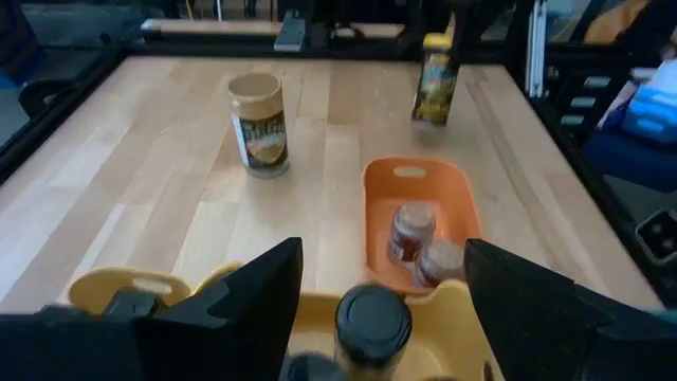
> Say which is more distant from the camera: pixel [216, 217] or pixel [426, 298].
pixel [216, 217]
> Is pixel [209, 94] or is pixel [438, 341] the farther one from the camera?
pixel [209, 94]
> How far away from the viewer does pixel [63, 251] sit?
approx. 14 in
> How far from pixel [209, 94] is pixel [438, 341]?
approx. 19 in
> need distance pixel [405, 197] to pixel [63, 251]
approx. 14 in
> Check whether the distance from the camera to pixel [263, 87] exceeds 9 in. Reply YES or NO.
YES
